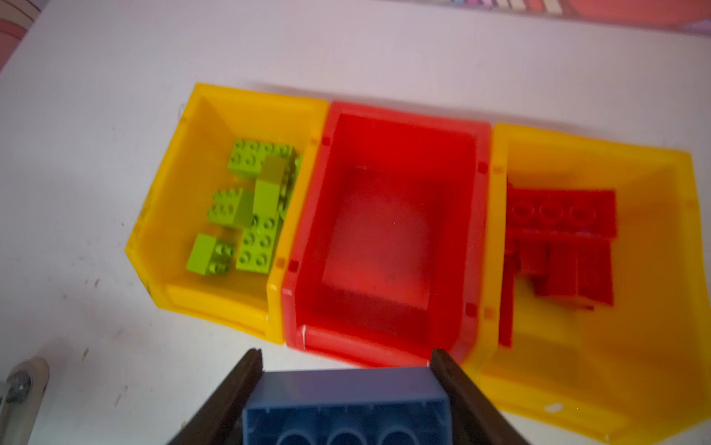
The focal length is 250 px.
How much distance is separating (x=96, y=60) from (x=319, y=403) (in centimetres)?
51.3

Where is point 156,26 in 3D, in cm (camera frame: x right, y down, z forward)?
(-26.5, -26.1, 35.7)

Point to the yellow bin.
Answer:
(653, 346)

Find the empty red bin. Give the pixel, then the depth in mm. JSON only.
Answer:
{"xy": [480, 230], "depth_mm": 159}

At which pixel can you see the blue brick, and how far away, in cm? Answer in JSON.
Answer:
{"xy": [346, 405], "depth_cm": 7.0}

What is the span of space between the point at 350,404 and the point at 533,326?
215 mm

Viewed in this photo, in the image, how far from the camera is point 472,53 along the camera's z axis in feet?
0.96

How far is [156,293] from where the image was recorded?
20.4 centimetres

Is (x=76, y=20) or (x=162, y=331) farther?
(x=76, y=20)

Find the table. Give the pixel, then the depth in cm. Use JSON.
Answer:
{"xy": [115, 115], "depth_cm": 32.0}

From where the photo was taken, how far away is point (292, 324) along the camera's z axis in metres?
0.18

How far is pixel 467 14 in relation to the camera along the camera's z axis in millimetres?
308

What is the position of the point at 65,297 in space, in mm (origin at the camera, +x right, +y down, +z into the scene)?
(-291, 75, 262)

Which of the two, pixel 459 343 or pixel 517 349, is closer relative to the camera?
pixel 459 343

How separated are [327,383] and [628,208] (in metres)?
0.25

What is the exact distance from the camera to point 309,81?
0.30m

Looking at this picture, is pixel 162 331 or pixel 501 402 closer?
pixel 501 402

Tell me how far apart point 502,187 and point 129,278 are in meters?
0.35

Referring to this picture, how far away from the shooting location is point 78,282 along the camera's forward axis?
0.27 meters

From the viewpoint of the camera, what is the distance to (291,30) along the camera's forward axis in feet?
1.07

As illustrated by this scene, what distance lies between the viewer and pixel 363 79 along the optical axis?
297 millimetres
